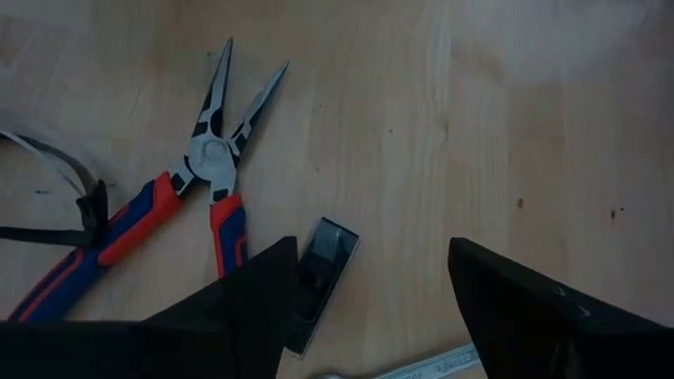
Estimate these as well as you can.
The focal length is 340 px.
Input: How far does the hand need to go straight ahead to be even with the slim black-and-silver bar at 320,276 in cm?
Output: 5.1 centimeters forward.
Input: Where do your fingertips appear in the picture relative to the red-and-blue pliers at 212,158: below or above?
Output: The fingertips appear below the red-and-blue pliers at 212,158 in the picture.
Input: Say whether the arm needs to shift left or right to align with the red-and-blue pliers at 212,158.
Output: Easy: left.
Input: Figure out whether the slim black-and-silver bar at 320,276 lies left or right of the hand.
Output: Hmm, left.
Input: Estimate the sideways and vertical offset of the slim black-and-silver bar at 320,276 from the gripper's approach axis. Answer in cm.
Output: It's 2.0 centimeters left and 4.5 centimeters down in the gripper's frame.
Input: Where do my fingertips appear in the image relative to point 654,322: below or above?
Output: In the image, the fingertips are above point 654,322.
